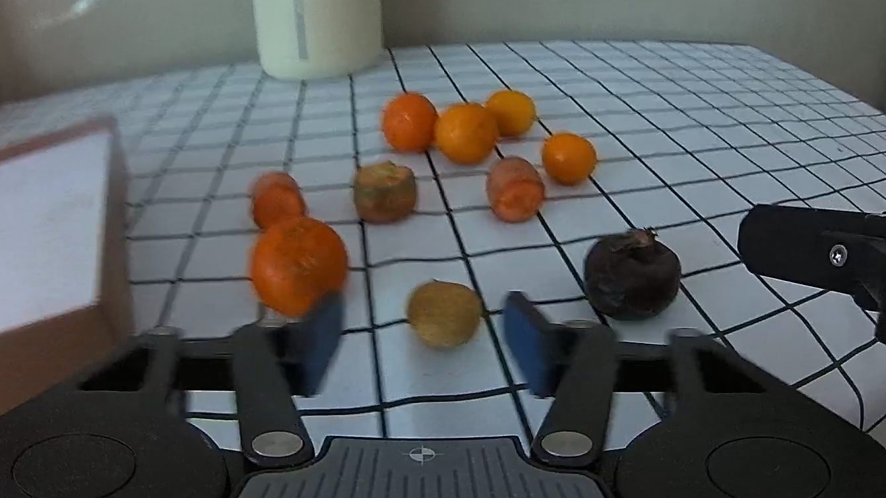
Which side of the image centre has room free of the large orange at 299,266, right or left?
Answer: right
Turn this picture upside down. Is the small yellow-brown fruit at 444,313 then on the right or left of the large orange at 299,266?
Answer: left
